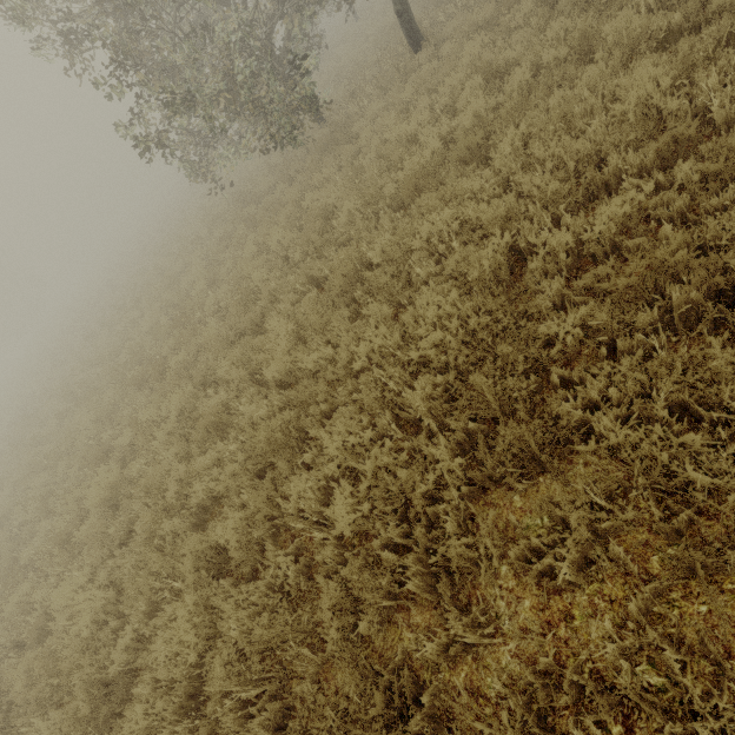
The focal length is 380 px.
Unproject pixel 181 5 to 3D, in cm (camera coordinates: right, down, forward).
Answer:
(-478, -934, 960)

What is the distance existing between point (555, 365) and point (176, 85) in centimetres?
1132

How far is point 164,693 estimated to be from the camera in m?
3.88

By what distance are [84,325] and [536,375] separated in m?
28.2

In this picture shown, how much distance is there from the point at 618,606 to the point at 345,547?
2313mm

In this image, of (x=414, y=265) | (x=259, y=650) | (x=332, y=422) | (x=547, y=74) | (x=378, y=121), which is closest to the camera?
(x=259, y=650)

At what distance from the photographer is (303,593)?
363 centimetres

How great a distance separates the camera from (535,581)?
2.65 metres

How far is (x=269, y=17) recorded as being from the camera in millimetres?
11152

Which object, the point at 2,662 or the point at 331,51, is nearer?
the point at 2,662

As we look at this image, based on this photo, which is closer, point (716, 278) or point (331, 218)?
point (716, 278)

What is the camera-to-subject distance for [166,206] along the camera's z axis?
114 ft

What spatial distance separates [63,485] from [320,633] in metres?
9.78

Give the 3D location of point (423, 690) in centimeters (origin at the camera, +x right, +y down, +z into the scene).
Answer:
(41, 237, 279)

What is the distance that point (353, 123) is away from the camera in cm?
1086

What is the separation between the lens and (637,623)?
225cm

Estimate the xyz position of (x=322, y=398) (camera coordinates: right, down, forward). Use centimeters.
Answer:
(-58, 39, 478)

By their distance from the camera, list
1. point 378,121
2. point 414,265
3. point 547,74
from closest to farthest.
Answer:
point 414,265 → point 547,74 → point 378,121

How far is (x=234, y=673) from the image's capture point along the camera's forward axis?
11.9ft

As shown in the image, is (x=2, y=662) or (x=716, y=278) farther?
(x=2, y=662)

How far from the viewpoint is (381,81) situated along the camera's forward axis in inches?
433

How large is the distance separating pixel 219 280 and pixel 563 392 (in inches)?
393

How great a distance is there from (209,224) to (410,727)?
17063 mm
